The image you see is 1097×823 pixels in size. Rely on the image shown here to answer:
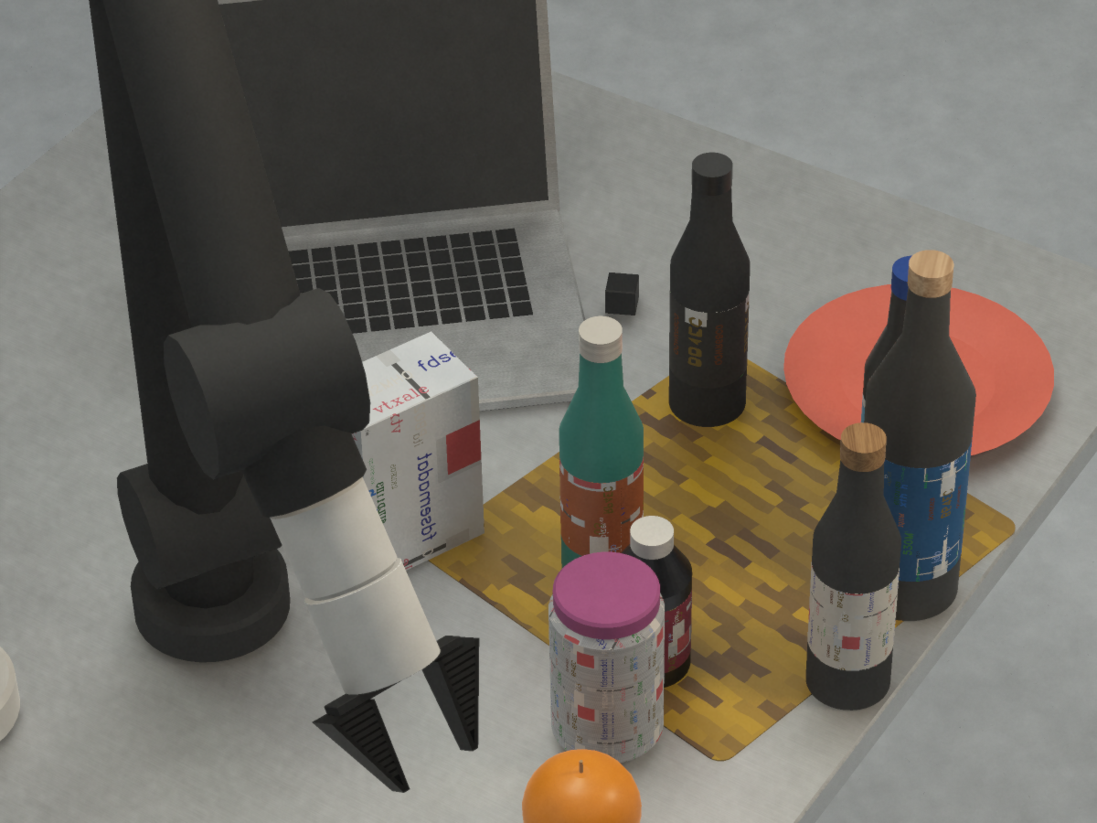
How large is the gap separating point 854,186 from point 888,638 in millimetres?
592

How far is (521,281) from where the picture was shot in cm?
261.6

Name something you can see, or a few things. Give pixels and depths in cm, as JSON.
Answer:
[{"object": "jar", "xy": [607, 656], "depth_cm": 216.2}]

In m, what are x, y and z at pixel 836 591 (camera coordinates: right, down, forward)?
(0.195, 0.122, 2.202)

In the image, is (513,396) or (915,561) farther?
(513,396)

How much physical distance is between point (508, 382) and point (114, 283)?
35.4 centimetres

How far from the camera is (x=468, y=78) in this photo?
2.632 meters

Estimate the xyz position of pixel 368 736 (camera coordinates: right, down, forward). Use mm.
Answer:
(-105, 189, 1885)

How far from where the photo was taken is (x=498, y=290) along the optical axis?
2.608m

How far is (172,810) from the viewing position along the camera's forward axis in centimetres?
221.8

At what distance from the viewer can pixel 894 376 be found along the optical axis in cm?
221.4

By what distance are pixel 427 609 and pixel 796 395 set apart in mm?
351

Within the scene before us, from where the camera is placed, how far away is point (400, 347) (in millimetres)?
2336

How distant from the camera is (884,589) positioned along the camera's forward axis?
7.230 feet

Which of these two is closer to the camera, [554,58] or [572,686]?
[572,686]

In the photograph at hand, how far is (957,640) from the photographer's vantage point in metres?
3.345

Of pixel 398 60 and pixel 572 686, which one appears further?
pixel 398 60

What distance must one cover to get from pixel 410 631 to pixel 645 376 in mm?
702
